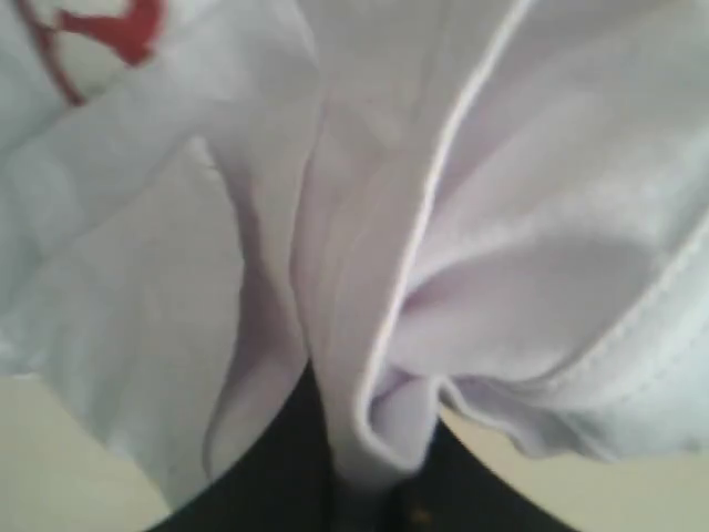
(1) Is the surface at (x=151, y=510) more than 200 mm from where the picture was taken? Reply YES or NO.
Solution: YES
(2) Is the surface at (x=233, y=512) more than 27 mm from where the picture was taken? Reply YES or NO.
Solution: YES
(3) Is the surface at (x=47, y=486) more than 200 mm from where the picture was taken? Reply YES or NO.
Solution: YES
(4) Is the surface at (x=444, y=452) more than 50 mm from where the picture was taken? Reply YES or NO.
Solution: YES
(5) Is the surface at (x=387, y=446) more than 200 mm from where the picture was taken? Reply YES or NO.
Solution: NO
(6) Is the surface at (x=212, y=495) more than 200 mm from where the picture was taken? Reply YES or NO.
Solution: NO
